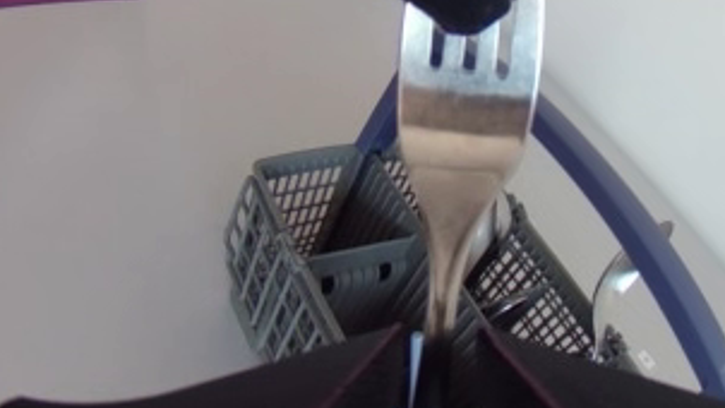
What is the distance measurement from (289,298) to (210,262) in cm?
13.0

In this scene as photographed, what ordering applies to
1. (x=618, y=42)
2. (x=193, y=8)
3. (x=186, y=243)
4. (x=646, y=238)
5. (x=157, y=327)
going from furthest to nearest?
(x=618, y=42)
(x=193, y=8)
(x=186, y=243)
(x=157, y=327)
(x=646, y=238)

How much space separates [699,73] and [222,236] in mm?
605

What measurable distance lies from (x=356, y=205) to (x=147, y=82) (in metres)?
0.270

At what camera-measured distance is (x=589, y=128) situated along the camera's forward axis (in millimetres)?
711

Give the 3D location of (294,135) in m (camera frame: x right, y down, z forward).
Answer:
(-0.062, -0.061, 0.486)

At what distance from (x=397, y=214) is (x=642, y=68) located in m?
0.551

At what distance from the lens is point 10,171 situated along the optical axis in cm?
35.1

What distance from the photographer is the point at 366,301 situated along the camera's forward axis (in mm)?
296

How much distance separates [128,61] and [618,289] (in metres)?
0.458

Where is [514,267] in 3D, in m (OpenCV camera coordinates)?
(0.090, 0.038, 0.313)

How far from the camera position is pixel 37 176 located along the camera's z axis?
0.358 m

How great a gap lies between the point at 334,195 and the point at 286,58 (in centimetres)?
29.2

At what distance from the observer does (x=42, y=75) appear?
1.397ft

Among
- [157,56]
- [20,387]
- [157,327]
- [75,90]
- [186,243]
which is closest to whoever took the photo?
[20,387]

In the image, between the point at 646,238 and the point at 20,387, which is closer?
the point at 646,238

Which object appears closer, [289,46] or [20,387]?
[20,387]

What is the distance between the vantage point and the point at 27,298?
11.64 inches

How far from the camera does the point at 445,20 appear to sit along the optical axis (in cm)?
11.7

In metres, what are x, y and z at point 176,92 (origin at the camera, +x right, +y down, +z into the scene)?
(-0.172, -0.100, 0.473)

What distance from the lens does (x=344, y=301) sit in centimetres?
28.7

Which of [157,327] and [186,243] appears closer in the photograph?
[157,327]

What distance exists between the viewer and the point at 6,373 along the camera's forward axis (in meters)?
0.259
